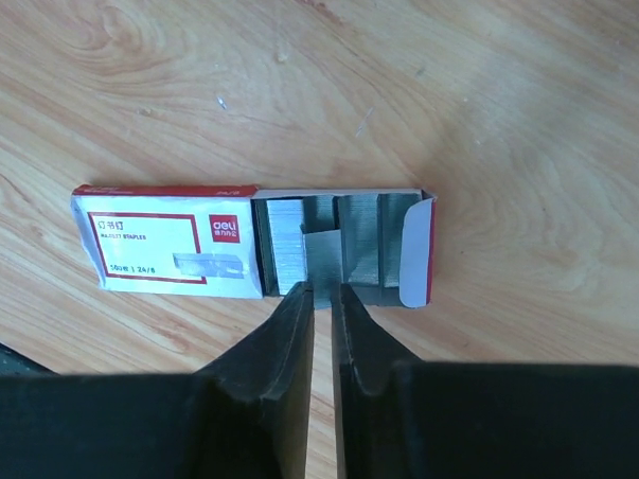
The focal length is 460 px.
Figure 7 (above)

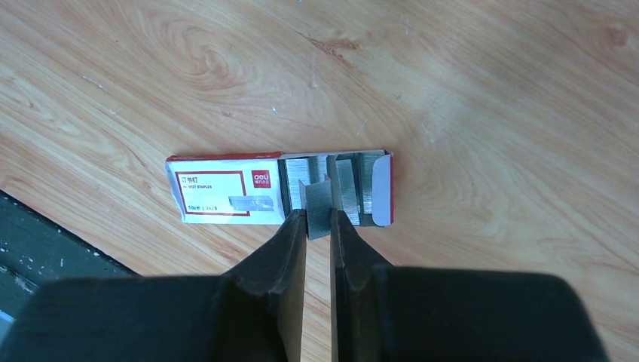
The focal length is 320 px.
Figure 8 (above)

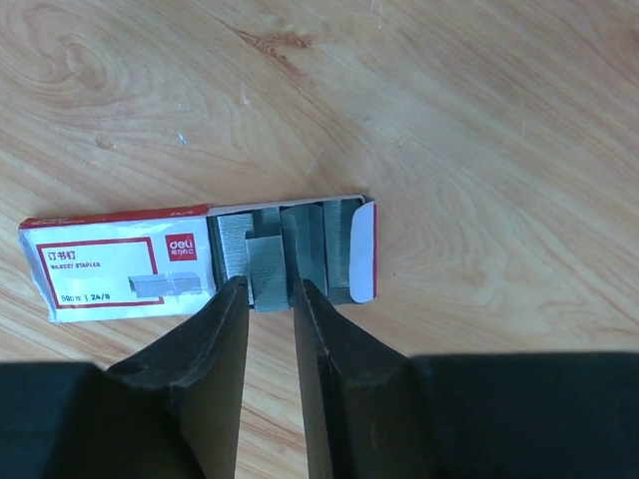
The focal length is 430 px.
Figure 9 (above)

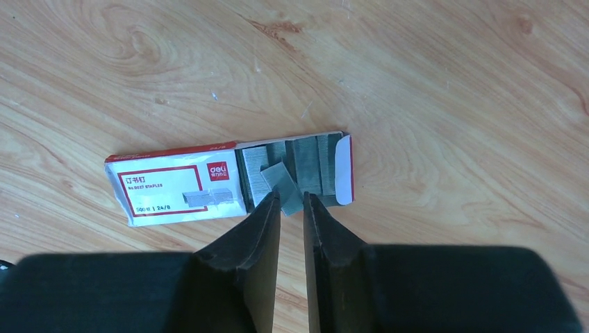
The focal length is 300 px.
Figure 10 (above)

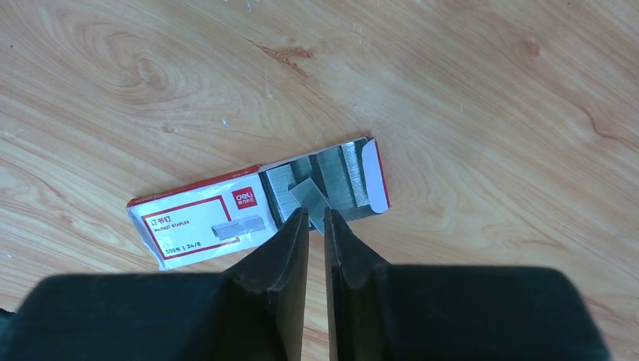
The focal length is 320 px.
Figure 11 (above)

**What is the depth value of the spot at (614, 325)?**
About 21.2 centimetres.

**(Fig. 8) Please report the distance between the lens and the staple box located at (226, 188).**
About 17.8 centimetres.

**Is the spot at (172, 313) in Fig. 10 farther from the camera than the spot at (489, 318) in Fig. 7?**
No.

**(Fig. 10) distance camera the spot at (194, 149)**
About 15.5 centimetres.

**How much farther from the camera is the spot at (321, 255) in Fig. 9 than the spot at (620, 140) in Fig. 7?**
3.0 centimetres.

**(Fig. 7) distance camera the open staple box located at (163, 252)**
About 16.1 centimetres.

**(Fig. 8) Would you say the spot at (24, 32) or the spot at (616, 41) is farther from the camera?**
The spot at (24, 32).

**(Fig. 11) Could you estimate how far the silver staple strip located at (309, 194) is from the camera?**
About 15.9 centimetres.

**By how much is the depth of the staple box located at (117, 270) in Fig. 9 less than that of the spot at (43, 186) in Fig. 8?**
7.5 centimetres.

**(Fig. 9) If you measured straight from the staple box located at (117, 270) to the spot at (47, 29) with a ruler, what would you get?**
About 8.3 centimetres.

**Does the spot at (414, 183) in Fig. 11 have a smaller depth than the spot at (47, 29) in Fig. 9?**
No.

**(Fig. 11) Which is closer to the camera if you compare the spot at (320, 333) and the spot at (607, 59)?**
The spot at (607, 59).

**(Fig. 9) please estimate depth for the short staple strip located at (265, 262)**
About 15.3 centimetres.

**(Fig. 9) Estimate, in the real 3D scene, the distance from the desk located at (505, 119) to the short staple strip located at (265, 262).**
About 9.4 centimetres.

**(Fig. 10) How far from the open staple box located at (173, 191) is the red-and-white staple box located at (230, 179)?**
About 3.1 centimetres.

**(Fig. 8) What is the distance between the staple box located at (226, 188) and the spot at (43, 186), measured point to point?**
About 14.9 centimetres.

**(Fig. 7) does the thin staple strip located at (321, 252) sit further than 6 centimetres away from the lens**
Yes.

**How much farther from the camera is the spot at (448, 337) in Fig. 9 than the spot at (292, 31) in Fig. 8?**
2.7 centimetres.

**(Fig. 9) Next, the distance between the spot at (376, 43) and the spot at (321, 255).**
About 7.2 centimetres.

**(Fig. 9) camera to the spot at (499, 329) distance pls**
About 18.0 centimetres.

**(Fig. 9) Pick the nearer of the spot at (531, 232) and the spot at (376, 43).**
The spot at (376, 43).

